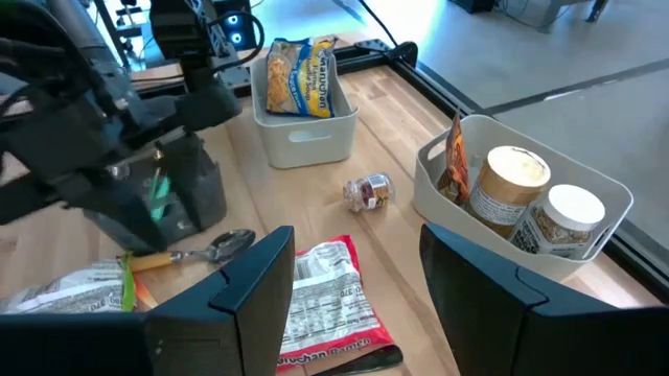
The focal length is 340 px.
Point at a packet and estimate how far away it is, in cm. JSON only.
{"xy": [298, 61], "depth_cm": 52.3}
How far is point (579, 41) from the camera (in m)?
2.722
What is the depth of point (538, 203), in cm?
32.0
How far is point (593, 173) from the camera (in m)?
0.366
